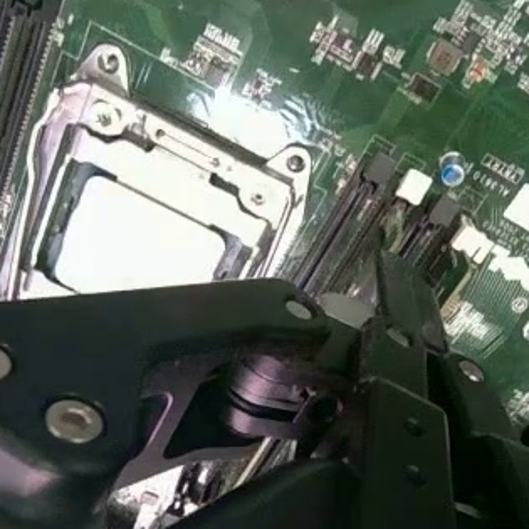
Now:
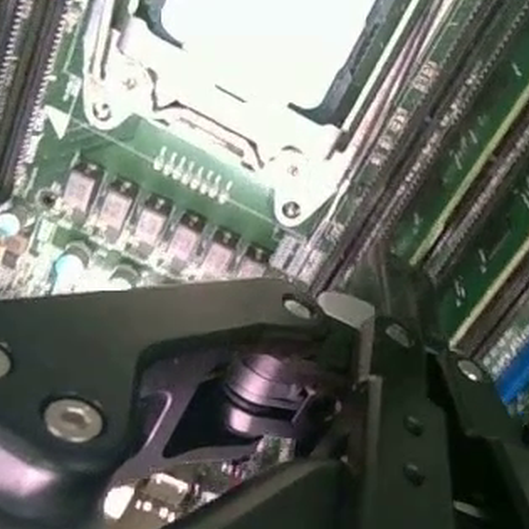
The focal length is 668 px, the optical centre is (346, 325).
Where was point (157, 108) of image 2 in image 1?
hidden
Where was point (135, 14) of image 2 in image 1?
[35, 267]
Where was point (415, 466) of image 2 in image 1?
on the gripper
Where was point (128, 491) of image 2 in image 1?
out of view
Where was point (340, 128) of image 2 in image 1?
hidden
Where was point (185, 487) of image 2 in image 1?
out of view
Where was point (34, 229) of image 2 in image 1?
out of view
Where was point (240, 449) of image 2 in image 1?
on the gripper
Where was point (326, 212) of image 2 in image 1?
hidden
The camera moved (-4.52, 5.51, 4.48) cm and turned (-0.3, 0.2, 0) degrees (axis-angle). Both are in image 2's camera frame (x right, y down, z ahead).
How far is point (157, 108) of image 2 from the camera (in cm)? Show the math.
Same point in image 1: hidden, so can't triangulate
Depth ≈ 17.0 cm
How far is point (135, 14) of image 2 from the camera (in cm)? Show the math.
Same point in image 1: (35, 267)
Lens distortion: small
With the camera's turn undone = (35, 267) rotated by (0.3, -0.2, 0) degrees = (32, 263)
Shift in y = 263 - 14 = 249 px
Pixels from centre = 263 - 325 = -62 px
Depth = (focal length × move down - pixels from centre × move ahead) / shift = (668 × 5.51 - (-62) × 4.48) / 249 = (3680.68 - (-277.76)) / 249 = 3958.44 / 249 = 15.9 cm
